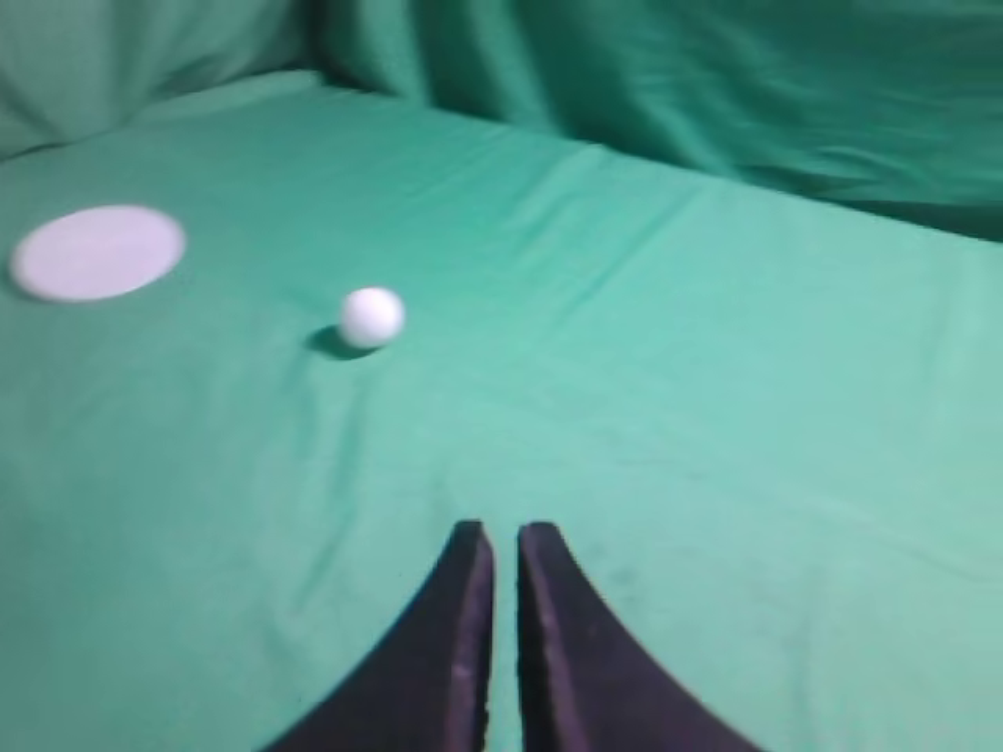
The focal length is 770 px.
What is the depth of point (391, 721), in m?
0.067
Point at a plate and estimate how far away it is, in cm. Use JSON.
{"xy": [99, 253], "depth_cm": 61.7}
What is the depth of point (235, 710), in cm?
32.4
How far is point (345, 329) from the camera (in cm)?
50.5
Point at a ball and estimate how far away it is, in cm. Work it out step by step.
Location: (372, 318)
Edge pixels: (340, 318), (405, 318)
Apparent size = 405 − 340 = 65 px
True size ≈ 4.3 cm
Distance from the camera = focal length × true size ÷ apparent size = 770 × 4.3 ÷ 65 = 50.9 cm
